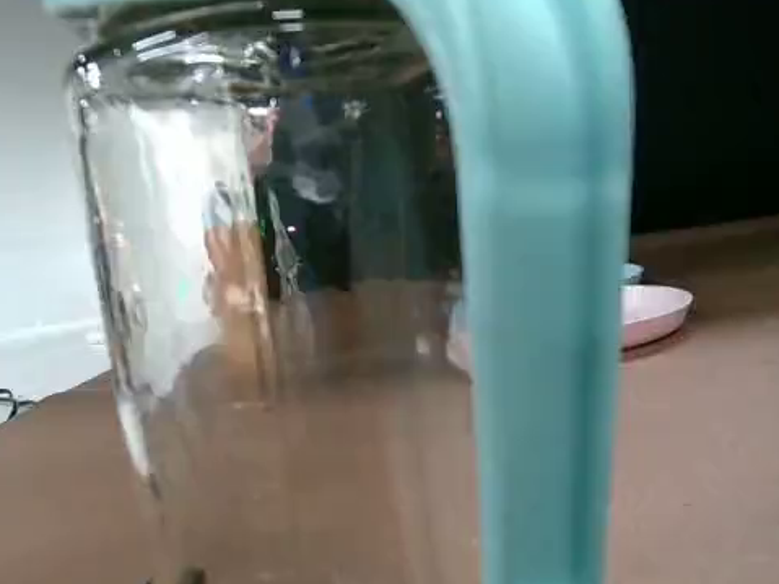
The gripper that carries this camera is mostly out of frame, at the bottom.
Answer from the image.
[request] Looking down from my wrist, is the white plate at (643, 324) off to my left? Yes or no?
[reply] no
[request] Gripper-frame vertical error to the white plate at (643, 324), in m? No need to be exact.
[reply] up by 0.05
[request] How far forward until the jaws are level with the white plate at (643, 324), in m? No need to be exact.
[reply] 0.30
